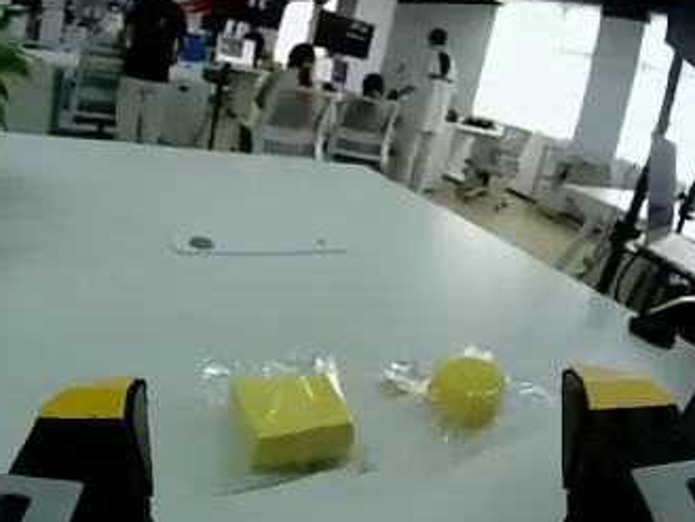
[INFO] camera-nearest of the surface at (237, 172) and the surface at (550, 379): surface at (550, 379)
[INFO] distance camera to the surface at (531, 197) (m): 5.2
[INFO] distance between the surface at (541, 24) and the surface at (531, 197) (m): 2.3
[INFO] front-most of the surface at (489, 218), the surface at (385, 113): surface at (385, 113)
[INFO] the surface at (550, 379) ↔ the surface at (385, 113) distance (m): 3.2
[INFO] estimated depth of the surface at (197, 53) (m): 4.9
